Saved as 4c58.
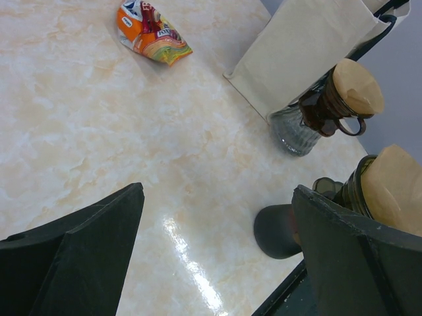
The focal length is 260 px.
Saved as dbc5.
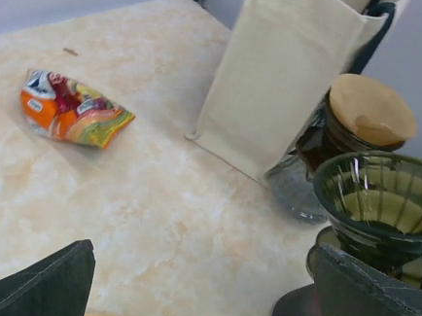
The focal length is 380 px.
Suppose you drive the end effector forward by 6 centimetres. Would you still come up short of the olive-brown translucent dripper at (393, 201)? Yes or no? yes
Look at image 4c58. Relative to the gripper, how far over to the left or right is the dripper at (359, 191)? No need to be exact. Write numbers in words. fifteen centimetres to the right
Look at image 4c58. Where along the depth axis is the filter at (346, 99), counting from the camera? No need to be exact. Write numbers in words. thirty-nine centimetres
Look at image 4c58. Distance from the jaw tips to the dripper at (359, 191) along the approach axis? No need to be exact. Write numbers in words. six centimetres
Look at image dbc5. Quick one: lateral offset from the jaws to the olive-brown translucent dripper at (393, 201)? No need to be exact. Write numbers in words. fifteen centimetres to the right
